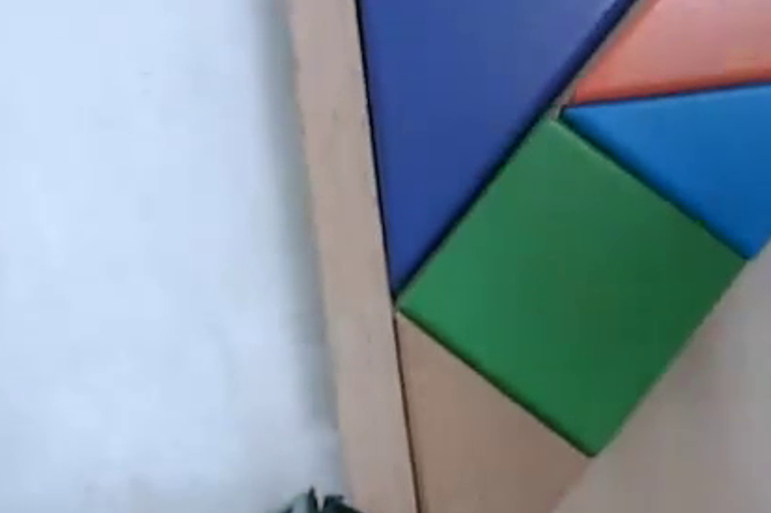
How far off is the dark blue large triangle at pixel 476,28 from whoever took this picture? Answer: 0.126 m
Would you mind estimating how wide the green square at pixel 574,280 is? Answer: 0.037 m
